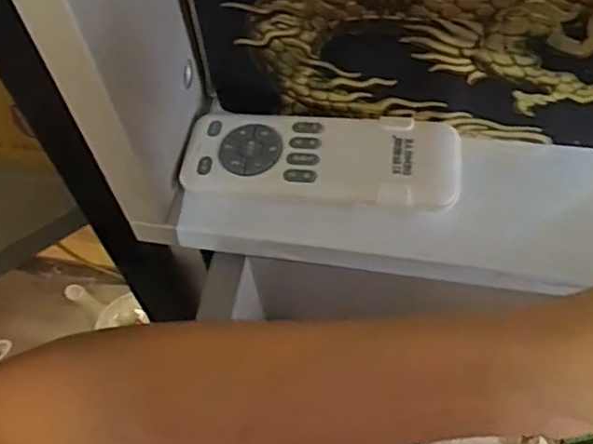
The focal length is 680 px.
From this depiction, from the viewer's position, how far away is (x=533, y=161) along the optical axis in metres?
0.316

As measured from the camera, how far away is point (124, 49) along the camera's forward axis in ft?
0.814

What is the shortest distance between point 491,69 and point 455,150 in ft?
0.143

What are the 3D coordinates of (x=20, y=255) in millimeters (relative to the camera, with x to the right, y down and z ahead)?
(-127, 14, 322)

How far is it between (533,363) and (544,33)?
0.416 feet

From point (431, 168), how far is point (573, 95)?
6.9 centimetres

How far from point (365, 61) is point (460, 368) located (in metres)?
0.182

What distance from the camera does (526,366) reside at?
0.729ft

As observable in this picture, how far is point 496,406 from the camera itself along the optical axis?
23.7cm

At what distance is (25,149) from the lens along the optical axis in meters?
0.314

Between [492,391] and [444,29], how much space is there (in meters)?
0.140

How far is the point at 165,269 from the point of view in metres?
0.374

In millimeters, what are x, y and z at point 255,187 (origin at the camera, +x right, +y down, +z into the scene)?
(-18, -16, 306)

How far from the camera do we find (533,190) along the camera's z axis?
12.16 inches

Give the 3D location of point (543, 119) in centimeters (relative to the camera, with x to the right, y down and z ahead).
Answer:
(11.2, -4.7, 30.0)

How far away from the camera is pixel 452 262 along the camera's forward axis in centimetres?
29.4

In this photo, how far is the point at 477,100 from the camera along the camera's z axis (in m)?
0.306

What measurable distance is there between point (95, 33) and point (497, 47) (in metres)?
0.156
